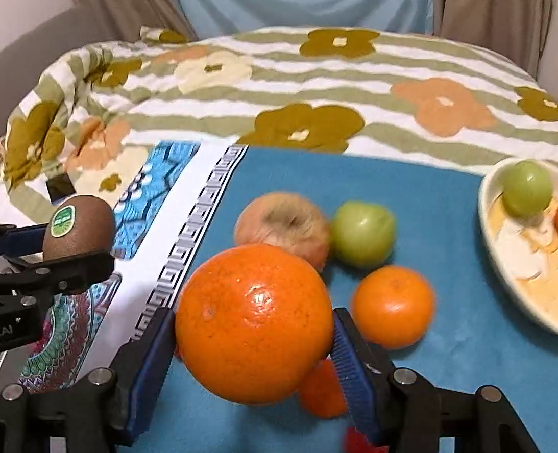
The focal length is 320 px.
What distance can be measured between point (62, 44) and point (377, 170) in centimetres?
147.2

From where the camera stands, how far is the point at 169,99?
34.20 inches

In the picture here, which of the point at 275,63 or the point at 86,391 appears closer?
the point at 86,391

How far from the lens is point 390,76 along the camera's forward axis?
77.9 centimetres

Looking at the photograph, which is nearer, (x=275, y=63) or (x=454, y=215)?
(x=454, y=215)

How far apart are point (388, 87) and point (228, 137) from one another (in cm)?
44.0

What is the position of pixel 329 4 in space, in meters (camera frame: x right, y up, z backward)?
(0.257, 1.025, -1.174)

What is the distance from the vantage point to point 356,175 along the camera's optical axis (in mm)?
318

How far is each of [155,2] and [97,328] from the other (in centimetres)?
159.3

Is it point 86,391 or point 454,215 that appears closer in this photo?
point 86,391

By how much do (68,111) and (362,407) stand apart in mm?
1065

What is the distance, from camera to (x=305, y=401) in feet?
0.566

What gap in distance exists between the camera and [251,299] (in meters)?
0.097

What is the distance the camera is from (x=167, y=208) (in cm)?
31.9

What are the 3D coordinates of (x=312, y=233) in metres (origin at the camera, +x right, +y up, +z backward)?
(0.023, -0.005, -0.210)

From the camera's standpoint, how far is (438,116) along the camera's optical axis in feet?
2.163

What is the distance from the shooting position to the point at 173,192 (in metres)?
0.332
